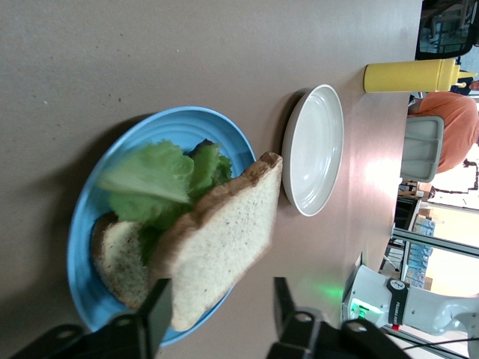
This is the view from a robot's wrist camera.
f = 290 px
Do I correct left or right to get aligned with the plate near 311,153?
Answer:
right
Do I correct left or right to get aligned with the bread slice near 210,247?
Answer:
left
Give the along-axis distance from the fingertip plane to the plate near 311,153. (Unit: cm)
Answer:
32.2
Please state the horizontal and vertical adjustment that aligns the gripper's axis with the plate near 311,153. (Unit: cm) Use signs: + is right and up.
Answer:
12.5, 8.2
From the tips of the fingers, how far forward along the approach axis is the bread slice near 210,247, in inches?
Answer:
1.6
